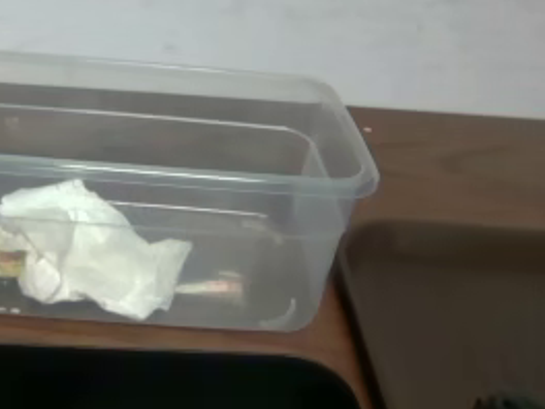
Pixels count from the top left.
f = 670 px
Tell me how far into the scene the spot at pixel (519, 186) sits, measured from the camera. 22.0 in
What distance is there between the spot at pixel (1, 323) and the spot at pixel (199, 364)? 4.7 in
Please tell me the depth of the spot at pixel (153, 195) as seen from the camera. 11.7 in
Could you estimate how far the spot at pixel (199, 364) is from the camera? 11.0 in
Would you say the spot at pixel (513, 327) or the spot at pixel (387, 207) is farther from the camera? The spot at pixel (387, 207)
